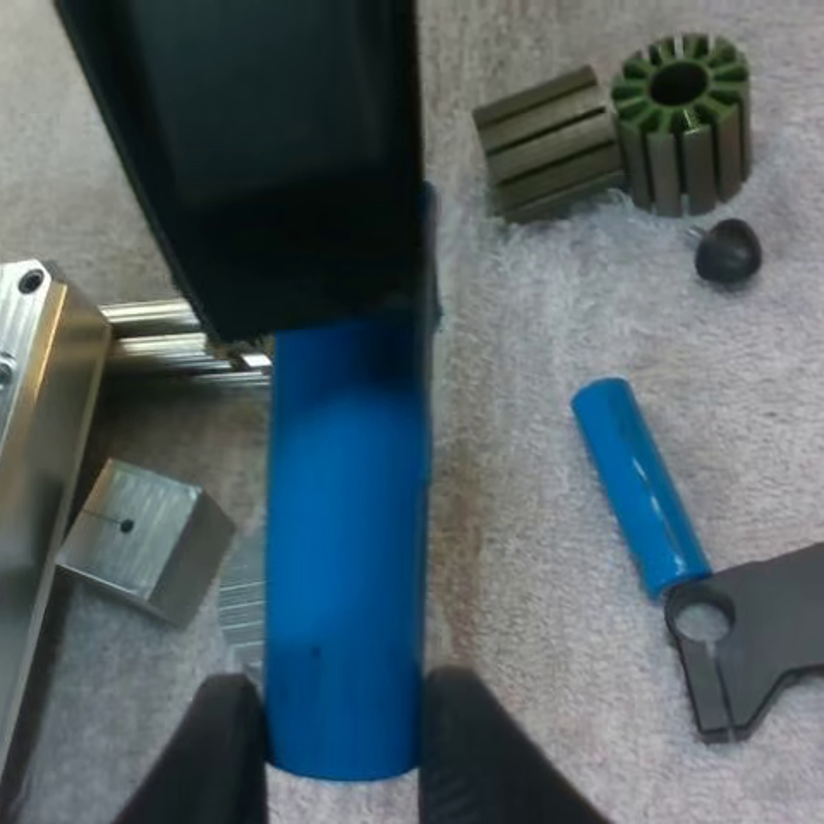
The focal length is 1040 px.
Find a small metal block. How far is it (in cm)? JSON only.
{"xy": [138, 543], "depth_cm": 32.9}
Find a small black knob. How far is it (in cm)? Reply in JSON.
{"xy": [728, 253], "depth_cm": 31.6}
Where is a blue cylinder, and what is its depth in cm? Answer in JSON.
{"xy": [344, 550], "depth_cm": 9.3}
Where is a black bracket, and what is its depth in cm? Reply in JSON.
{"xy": [756, 637], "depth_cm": 26.6}
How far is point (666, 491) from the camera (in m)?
0.291
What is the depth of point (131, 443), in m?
0.385
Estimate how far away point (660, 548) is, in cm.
28.2
